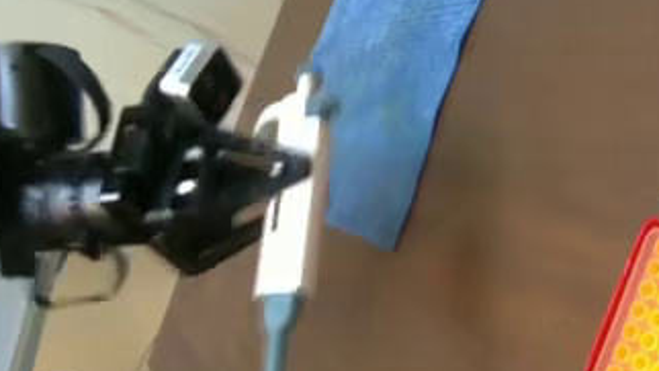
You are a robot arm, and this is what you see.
Along the camera's viewing axis, the spot at pixel (486, 240) is 437 mm out.
The spot at pixel (639, 31) and the spot at pixel (481, 187) are 141 mm apart.
The spot at pixel (138, 70) is at a depth of 1747 mm.
The picture puts the spot at pixel (97, 68) at a depth of 1704 mm.
The range from the camera to the spot at pixel (481, 187) is 459 mm.
For the spot at pixel (346, 124) versus the spot at pixel (514, 361), closer to the camera is the spot at pixel (514, 361).
